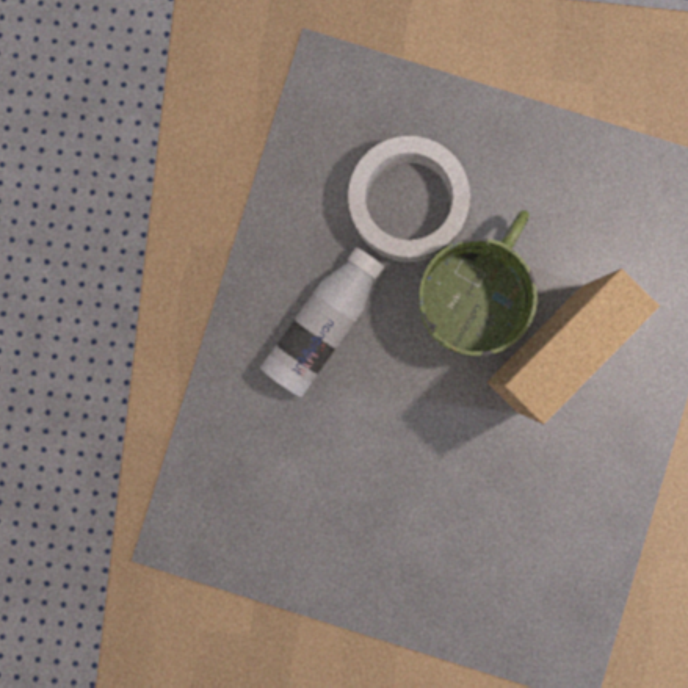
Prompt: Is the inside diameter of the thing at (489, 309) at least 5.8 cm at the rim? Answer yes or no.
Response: yes

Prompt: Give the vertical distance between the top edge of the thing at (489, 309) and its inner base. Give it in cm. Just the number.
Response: 8.7

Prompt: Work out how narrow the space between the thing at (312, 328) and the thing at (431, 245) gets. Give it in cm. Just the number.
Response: 0.9

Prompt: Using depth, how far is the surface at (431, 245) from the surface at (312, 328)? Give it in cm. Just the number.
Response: 12.4

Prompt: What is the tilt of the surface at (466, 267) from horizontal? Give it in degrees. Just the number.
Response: 0

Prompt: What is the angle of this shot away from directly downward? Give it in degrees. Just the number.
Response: 3

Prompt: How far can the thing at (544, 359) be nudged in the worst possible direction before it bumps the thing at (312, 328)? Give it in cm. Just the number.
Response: 12.7

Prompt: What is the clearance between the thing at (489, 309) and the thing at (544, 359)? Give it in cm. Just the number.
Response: 1.2

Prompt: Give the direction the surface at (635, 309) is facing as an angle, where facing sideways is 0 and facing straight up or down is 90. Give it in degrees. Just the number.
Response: 90

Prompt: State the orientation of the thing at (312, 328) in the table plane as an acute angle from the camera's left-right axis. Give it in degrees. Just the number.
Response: 55

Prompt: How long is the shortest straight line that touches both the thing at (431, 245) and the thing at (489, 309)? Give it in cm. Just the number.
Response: 0.5

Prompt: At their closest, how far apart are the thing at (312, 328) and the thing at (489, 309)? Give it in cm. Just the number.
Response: 3.6

